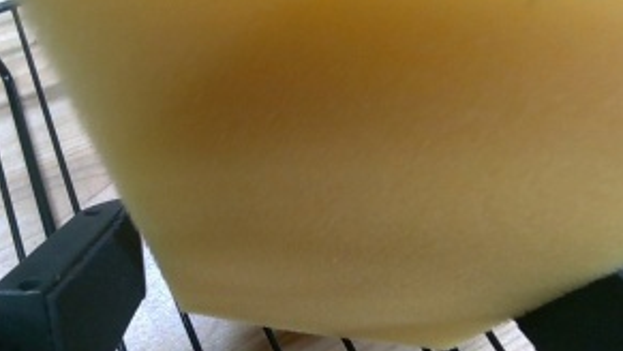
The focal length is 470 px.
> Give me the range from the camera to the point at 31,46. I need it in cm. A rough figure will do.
20 cm, roughly.
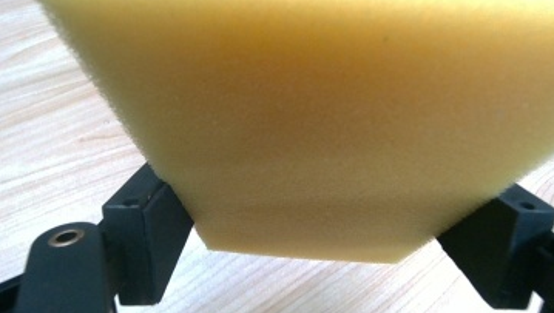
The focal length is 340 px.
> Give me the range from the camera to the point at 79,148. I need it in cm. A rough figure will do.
24 cm, roughly.
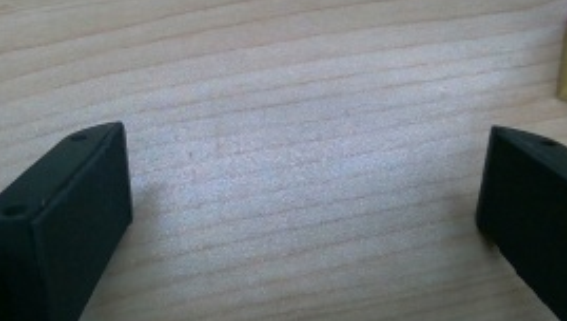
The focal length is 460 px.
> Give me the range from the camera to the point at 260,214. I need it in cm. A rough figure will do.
10 cm, roughly.
